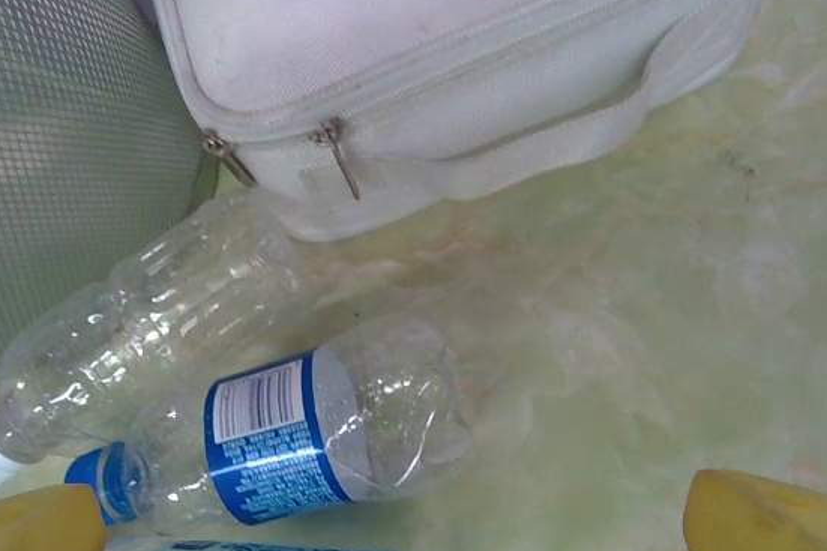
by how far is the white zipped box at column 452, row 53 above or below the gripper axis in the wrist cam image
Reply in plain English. The white zipped box at column 452, row 53 is 5.9 centimetres up.
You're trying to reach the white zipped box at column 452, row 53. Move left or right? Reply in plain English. Right for the white zipped box at column 452, row 53.
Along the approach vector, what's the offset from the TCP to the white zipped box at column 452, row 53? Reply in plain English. 14.5 centimetres more.
